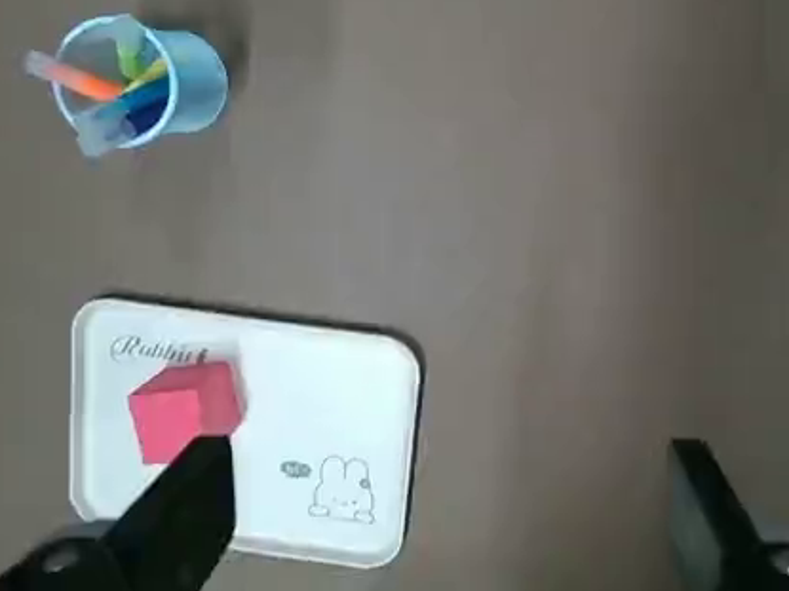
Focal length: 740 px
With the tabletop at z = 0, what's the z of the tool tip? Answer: 451 millimeters
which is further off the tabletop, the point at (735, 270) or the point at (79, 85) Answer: the point at (79, 85)
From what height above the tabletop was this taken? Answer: 596 millimeters
